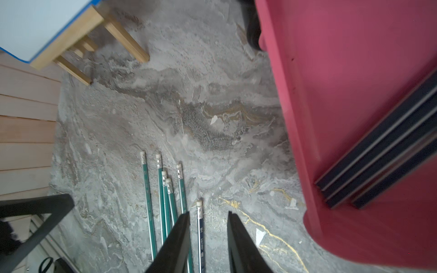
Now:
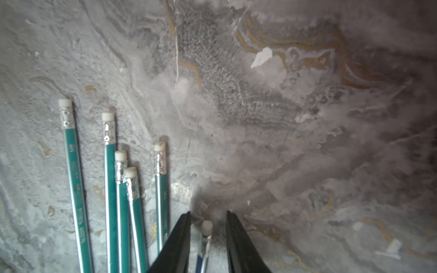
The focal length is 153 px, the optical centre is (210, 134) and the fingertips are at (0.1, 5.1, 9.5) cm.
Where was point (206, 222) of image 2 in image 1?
[203, 202]
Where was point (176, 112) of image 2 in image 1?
[184, 149]
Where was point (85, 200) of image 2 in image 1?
[151, 198]
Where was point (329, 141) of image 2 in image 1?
[248, 151]
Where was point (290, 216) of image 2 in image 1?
[239, 192]
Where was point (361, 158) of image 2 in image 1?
[264, 157]
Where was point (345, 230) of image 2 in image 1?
[266, 197]
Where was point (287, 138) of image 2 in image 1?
[230, 153]
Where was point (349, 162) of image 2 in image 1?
[259, 160]
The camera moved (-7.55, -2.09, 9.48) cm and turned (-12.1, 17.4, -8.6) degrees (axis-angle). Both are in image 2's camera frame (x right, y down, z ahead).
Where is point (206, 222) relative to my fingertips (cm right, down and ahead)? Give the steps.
Same point in image 1: (203, 202)
Lens distortion: small
Corrected for the turn = (203, 202) rotated by (12.1, -17.4, 8.6) degrees = (148, 164)
Shift in x = 148 - 206 = -58 px
Pixels from centre = 148 - 210 = -62 px
Depth = (focal length · move right - pixels from centre · move ahead) / shift = (153 · (-7.55) - (-62) · 9.48) / (-58) = (-1155.15 - (-587.76)) / (-58) = -567.39 / (-58) = 9.8 cm
Right of the camera ≈ -0.2 cm
Down from the camera ≈ 5.3 cm
From the fingertips = (right, down, depth) - fingertips = (-0.2, 5.3, 9.8) - (0.1, 5.1, 9.5) = (-0.3, 0.2, 0.3) cm
Between the fingers? yes
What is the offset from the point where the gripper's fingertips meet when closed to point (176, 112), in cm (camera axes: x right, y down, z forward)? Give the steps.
Same point in image 1: (184, 149)
Lens distortion: small
Corrected for the turn = (184, 149) rotated by (12.1, -17.4, 8.6) degrees = (132, 108)
Shift in x = 132 - 176 = -44 px
Pixels from centre = 132 - 210 = -78 px
Depth = (focal length · move right - pixels from centre · move ahead) / shift = (153 · (-7.55) - (-78) · 9.48) / (-44) = (-1155.15 - (-739.44)) / (-44) = -415.71 / (-44) = 9.4 cm
Right of the camera = (x - centre x) · depth / focal length = (176 - 210) · 9.4 / 153 = -2.1 cm
Down from the camera = (y - centre y) · depth / focal length = (112 - 134) · 9.4 / 153 = -1.4 cm
From the fingertips = (right, down, depth) - fingertips = (-2.1, -1.4, 9.4) - (0.1, 5.1, 9.5) = (-2.2, -6.5, -0.1) cm
Between the fingers? no
